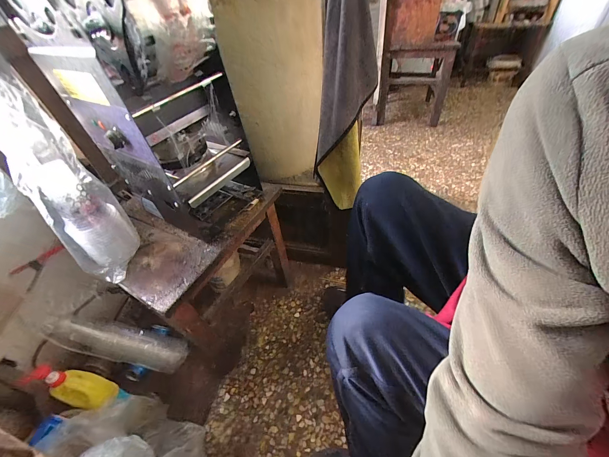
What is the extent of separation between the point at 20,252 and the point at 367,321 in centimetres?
83.4

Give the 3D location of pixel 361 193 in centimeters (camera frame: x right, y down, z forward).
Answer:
(10.6, -6.5, 50.8)

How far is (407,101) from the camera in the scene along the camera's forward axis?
88.96 inches

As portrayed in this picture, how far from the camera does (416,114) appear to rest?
2.110 m

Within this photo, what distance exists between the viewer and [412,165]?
152.9 cm

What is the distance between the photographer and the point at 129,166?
1.908 feet

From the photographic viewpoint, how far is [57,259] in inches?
28.79

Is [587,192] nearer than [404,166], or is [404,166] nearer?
[587,192]

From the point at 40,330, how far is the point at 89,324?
0.098m

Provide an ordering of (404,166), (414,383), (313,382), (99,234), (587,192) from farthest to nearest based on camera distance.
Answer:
(404,166)
(313,382)
(99,234)
(414,383)
(587,192)

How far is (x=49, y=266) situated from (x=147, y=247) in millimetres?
320

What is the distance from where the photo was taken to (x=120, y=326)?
808 millimetres

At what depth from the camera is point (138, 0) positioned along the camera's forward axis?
1.114 ft

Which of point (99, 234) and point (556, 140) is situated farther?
point (99, 234)

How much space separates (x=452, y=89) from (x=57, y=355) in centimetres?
292.7

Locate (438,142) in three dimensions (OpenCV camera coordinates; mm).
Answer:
(829, -529, 1701)

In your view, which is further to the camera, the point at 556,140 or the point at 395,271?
the point at 395,271

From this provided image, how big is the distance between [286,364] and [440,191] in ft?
3.517

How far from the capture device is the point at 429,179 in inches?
55.49

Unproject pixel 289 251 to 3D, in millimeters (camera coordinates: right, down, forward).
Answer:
(-55, 86, 1043)

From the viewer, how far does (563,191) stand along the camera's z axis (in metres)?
0.169

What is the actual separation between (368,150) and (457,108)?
1.035m

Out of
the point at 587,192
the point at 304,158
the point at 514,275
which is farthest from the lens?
the point at 304,158
